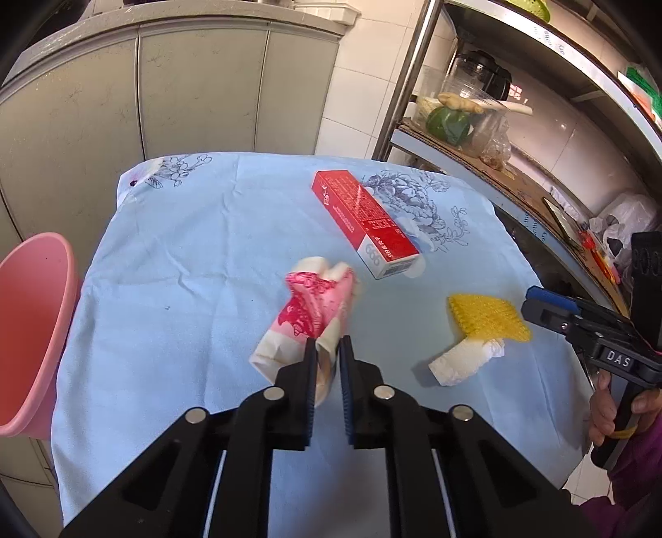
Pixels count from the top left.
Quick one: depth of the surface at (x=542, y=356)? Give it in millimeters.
Approximately 198 millimeters
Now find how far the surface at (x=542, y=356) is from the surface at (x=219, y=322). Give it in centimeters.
Approximately 31.4 centimeters
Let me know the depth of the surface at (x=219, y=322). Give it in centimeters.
Approximately 16.0 centimeters
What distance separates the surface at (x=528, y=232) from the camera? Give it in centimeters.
Approximately 42.5 centimeters
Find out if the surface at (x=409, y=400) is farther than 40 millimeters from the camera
Yes
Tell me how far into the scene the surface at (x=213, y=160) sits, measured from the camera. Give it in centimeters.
Approximately 26.3 centimeters
